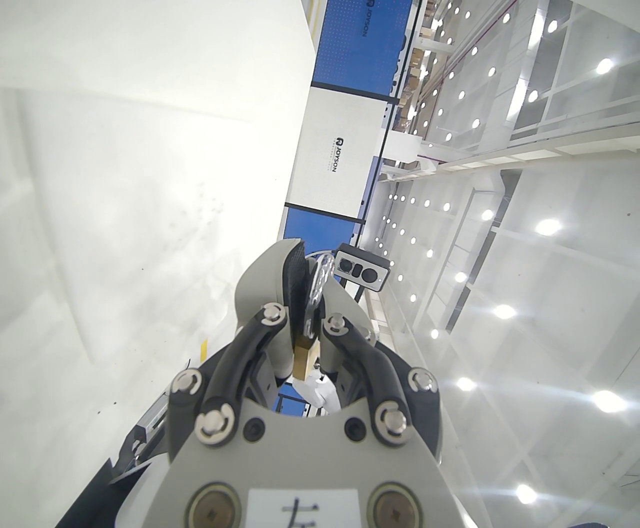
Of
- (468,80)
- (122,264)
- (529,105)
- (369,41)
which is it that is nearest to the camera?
(122,264)

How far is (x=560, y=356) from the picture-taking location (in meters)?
5.001

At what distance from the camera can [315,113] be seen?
105.15 inches

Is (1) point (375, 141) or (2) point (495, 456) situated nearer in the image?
(1) point (375, 141)

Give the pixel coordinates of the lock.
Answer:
(305, 360)

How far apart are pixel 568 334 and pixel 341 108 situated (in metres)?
6.761

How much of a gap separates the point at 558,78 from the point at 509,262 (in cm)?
521.6

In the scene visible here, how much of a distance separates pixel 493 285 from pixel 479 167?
15.268 ft

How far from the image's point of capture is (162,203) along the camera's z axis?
0.697ft

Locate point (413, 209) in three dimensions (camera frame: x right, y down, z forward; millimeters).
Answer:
(5372, -2872, 12420)

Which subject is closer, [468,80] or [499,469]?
[499,469]

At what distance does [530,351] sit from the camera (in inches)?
225.32

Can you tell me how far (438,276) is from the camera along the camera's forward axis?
10.010 meters

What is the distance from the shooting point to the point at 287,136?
0.546 meters

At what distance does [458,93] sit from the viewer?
9.843 metres

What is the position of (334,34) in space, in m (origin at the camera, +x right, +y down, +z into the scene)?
(0.245, -2.390, 2.362)

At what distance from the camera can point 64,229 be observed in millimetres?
136

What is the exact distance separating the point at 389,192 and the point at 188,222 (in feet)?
44.531
